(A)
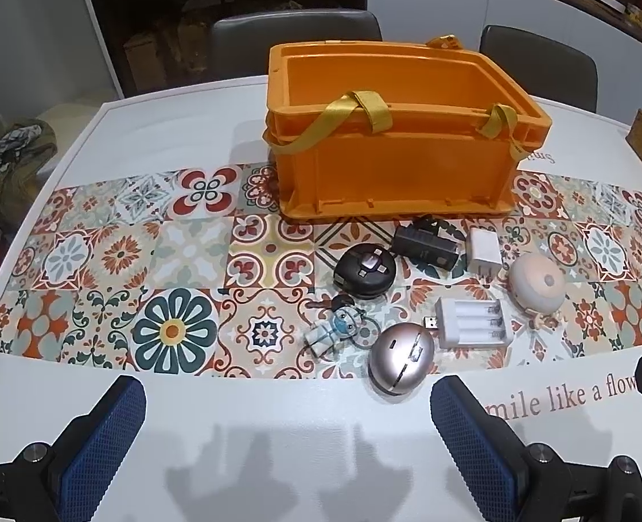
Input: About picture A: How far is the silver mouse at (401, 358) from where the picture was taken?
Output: 10.8 inches
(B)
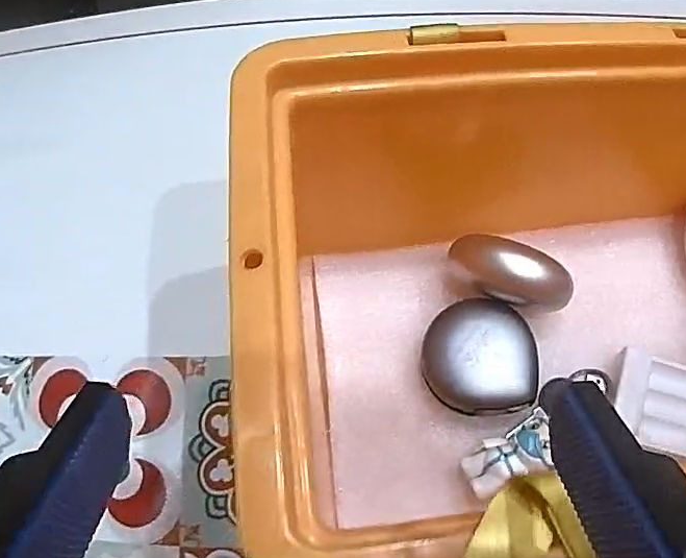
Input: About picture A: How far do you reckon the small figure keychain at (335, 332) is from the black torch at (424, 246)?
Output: 5.1 inches
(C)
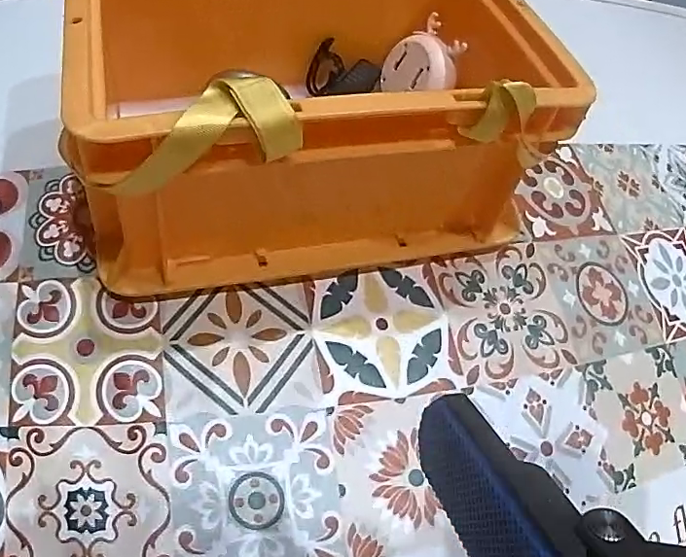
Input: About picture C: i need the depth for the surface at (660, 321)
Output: 17.0 inches
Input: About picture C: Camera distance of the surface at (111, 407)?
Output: 12.5 inches
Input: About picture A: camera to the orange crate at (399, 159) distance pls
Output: 13.4 inches
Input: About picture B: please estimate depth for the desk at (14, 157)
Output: 16.0 inches
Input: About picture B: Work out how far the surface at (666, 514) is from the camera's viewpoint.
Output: 3.0 inches
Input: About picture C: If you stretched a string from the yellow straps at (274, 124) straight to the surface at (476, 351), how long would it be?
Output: 8.4 inches
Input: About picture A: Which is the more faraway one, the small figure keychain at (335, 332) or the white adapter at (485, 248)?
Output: The white adapter
